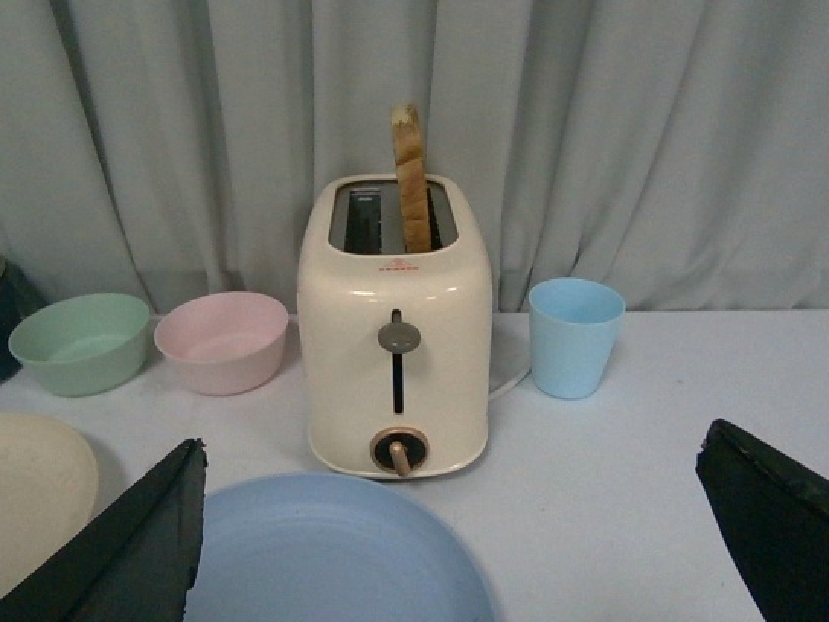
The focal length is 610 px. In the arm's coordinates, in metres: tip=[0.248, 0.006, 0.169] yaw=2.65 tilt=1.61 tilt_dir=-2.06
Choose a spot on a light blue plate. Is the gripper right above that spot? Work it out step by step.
Light blue plate: pixel (334, 575)
Spot straight below the gripper: below the image
Error right in the image ≈ -0.043 m
Error up in the image ≈ 0.173 m
Image right, in the arm's axes = (cos(yaw), sin(yaw)) = (cos(2.65), sin(2.65)) = (-0.882, 0.472)
Image up, in the arm's axes = (-sin(yaw), cos(yaw)) = (-0.472, -0.882)
Move = error right × image right + error up × image up = -0.043 × (-0.882, 0.472) + 0.173 × (-0.472, -0.882) = (-0.044, -0.173) m
Goal = tip + move = (0.248, 0.006) + (-0.044, -0.173) = (0.204, -0.167) m
Length of the move = √((-0.044)² + (-0.173)²) = 0.179 m
Lined up (within 0.02 m)? 0.179 ≥ 0.02, so no
